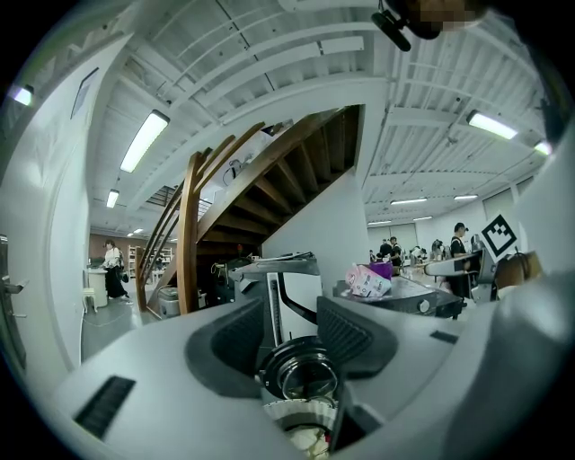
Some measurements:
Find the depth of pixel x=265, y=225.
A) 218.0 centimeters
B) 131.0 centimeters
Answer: A
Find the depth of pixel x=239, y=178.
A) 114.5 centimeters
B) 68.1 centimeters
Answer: A
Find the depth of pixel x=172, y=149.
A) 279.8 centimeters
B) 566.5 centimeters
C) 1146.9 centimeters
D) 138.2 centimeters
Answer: D
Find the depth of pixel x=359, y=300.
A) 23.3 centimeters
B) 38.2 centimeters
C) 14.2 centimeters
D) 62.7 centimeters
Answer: D
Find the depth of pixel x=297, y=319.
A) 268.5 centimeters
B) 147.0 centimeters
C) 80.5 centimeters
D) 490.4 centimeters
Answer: C
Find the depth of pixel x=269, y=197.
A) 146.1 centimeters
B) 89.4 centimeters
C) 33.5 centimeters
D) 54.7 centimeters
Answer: A
